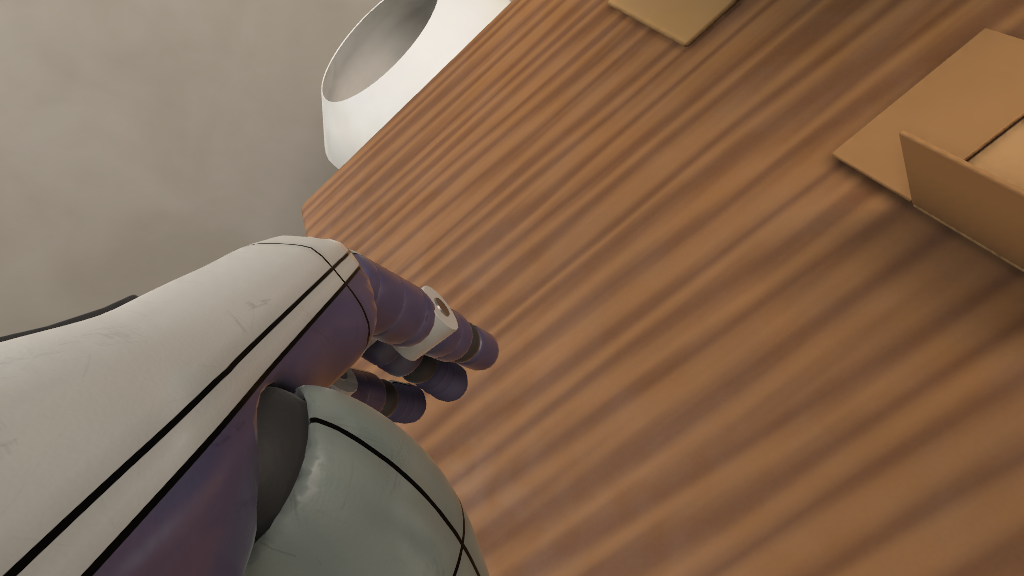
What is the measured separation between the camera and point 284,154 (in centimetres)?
201.3

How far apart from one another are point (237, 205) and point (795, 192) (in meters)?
2.062

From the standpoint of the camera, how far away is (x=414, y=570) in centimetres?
8.1

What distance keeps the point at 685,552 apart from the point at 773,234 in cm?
18.0

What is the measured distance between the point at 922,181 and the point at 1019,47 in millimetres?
106

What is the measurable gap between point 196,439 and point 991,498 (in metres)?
0.284

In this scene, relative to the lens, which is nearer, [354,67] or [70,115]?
[354,67]

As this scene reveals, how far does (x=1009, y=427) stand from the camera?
238 millimetres

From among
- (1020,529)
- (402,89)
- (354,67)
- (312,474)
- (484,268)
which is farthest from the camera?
(354,67)

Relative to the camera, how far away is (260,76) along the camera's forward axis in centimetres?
184.0

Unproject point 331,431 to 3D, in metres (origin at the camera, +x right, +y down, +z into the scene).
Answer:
(-0.024, 0.019, 0.079)

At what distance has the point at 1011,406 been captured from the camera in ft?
0.789

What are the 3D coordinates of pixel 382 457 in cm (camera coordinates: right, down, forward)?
(-1.8, 2.3, 8.2)

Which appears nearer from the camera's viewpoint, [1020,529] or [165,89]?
[1020,529]

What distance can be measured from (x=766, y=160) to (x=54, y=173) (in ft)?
6.966

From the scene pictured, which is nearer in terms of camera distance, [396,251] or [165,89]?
[396,251]

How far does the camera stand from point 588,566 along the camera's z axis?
0.308 meters

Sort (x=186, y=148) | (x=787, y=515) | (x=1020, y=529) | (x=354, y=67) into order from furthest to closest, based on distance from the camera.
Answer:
(x=186, y=148), (x=354, y=67), (x=787, y=515), (x=1020, y=529)

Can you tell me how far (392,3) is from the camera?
146.3cm

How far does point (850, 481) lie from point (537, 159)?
0.336 meters

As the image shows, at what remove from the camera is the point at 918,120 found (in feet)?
1.041

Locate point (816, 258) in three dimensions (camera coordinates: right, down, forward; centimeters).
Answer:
(16.3, -1.6, 31.8)

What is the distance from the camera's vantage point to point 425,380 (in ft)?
0.652
